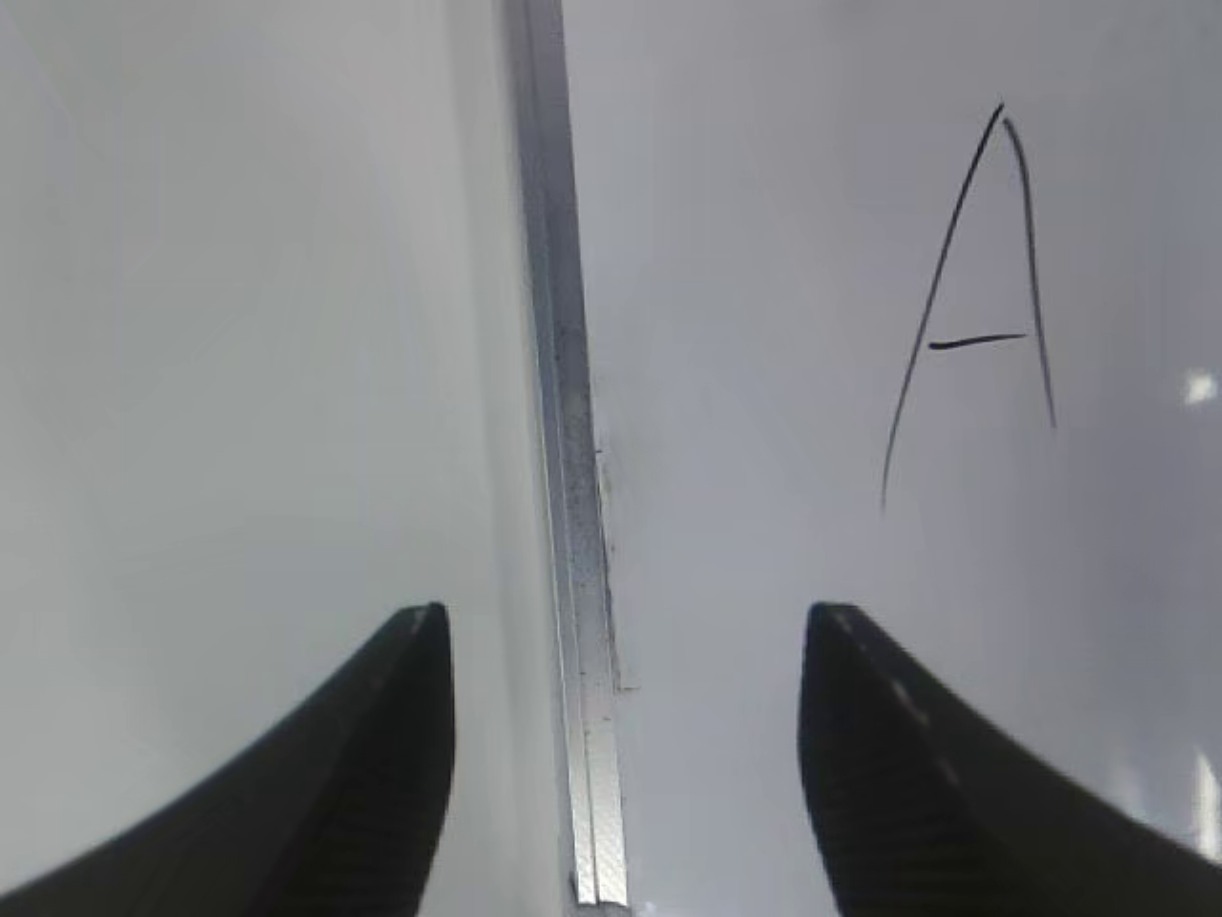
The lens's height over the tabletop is 28.5 cm.
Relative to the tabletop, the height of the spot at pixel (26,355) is 0.0 cm.
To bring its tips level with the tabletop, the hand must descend 17.2 cm.
